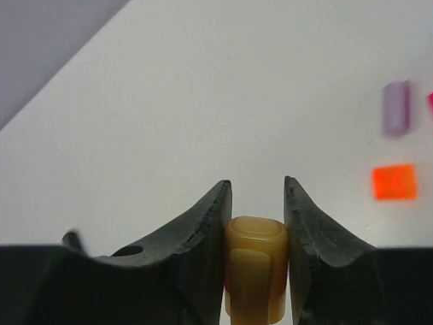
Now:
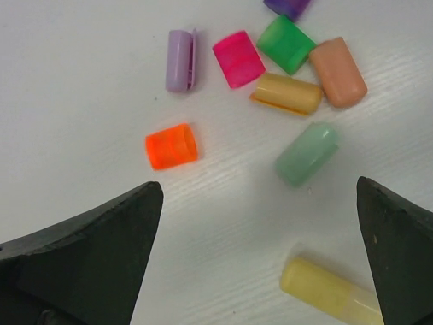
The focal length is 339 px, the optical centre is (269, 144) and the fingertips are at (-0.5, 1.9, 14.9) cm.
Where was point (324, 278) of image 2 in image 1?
out of view
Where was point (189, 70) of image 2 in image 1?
[406, 116]
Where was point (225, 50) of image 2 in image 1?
out of view
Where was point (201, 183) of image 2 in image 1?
[422, 214]
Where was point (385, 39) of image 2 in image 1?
out of view
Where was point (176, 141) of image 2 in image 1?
[399, 178]
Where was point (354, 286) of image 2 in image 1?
out of view
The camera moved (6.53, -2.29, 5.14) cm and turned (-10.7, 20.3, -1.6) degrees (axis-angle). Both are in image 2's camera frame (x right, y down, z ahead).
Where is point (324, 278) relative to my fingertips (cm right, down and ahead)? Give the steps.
Same point in image 1: out of view, so can't triangulate
Estimated depth ~ 20.7 cm
Right of the camera = (x - centre x) * depth / focal length = (324 - 269) * 20.7 / 339 = 3.4 cm
Down from the camera = (y - centre y) * depth / focal length = (278 - 144) * 20.7 / 339 = 8.2 cm
Offset = (right, down, depth) - fingertips = (3.4, 8.2, 20.7) - (-0.5, 1.9, 14.9) = (3.9, 6.3, 5.8) cm
Would closing now pinch that exact spot? no
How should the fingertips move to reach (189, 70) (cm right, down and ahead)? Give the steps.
Same point in image 1: (406, 116)
Lens distortion: small
Without the rotation = (406, 116) rotated by (10.7, -20.3, 1.6) degrees = (282, 57)
Shift in x = 282 - 189 = 93 px
Pixels from centre = 282 - 269 = 13 px
Depth = (focal length * move right - pixels from centre * move ahead) / shift = (339 * 6.53 - 13 * 5.14) / 93 = (2213.67 - 66.82) / 93 = 2146.85 / 93 = 23.1 cm
Right of the camera = (x - centre x) * depth / focal length = (189 - 269) * 23.1 / 339 = -5.5 cm
Down from the camera = (y - centre y) * depth / focal length = (70 - 144) * 23.1 / 339 = -5.0 cm
Offset = (right, down, depth) - fingertips = (-5.5, -5.0, 23.1) - (-0.5, 1.9, 14.9) = (-5.0, -6.9, 8.2) cm
Would closing now pinch that exact spot? no
